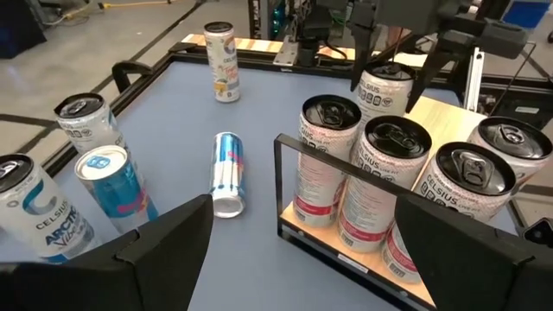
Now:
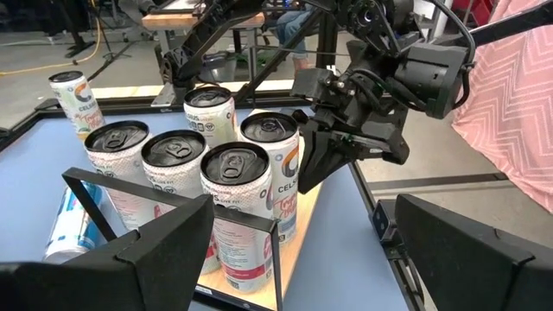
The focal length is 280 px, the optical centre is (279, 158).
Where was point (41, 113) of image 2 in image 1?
[173, 56]
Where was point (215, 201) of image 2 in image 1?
[449, 204]
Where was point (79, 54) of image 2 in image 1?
out of view
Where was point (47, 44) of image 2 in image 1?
out of view
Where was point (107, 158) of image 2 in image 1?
[329, 134]
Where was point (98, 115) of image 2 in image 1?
[236, 68]
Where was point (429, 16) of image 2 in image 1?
out of view
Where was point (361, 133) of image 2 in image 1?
out of view
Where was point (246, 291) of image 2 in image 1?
[408, 281]
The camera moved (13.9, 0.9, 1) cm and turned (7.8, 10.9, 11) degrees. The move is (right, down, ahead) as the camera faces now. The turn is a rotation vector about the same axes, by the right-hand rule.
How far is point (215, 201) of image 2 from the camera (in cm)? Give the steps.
Same point in image 1: (449, 204)
Lens distortion: small
Without the rotation = (449, 204) rotated by (-7.8, -10.9, -11) degrees = (395, 211)
Shift in x = 395 - 215 = 180 px
Pixels from centre = 395 - 279 = 116 px
Depth = (focal length × move right - pixels from centre × move ahead) / shift = (280 × 13.9 - 116 × 1) / 180 = (3892 - 116) / 180 = 3776 / 180 = 21.0 cm
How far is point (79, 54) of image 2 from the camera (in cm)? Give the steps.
Same point in image 1: out of view, so can't triangulate
Estimated depth ≈ 417.0 cm
